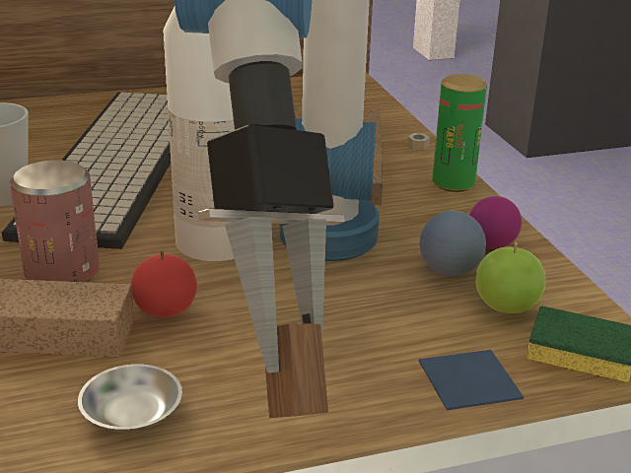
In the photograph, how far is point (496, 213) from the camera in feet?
3.125

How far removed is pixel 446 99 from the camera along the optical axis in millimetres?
1058

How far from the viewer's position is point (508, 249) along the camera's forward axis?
0.863 metres

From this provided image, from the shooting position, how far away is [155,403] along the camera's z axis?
740 mm

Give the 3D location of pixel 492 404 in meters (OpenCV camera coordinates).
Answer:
(0.147, 0.139, 0.756)

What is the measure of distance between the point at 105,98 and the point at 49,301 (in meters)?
0.620

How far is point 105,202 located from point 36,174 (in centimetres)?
16.1

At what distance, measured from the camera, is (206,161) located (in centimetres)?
89.4

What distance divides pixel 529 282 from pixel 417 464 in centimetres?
39.1

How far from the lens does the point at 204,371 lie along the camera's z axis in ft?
2.579

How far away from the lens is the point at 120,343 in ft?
2.631

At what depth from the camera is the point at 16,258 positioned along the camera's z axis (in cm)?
94.5

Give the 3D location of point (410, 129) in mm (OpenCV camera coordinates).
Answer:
(134, -150, 1280)

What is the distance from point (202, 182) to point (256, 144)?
1.057ft

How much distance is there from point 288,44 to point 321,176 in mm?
93

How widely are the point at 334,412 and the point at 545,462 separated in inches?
10.26

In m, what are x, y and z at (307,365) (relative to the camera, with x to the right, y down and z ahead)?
(-0.006, 0.085, 0.603)

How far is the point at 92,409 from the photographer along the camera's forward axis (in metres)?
0.725
